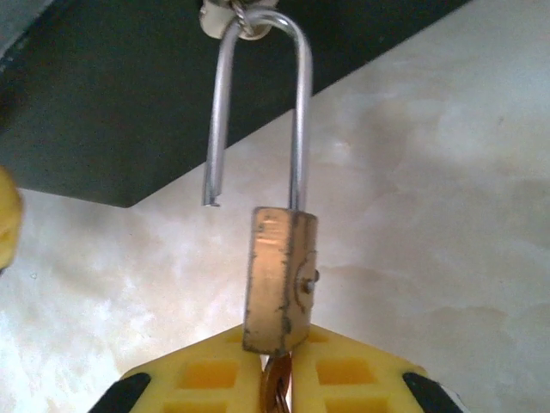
- line length the spot at (541,163) to the spot at (74,72) (m): 0.136
- the spot at (452,67) distance from viewpoint (m): 0.115
- estimated depth of the spot at (395,41) (m): 0.122
- the spot at (339,219) z distance from camera (m): 0.125
- the spot at (79,181) distance from viewpoint (m): 0.140
- the spot at (541,163) range from camera (m): 0.099
- the spot at (125,189) observed depth (m): 0.158
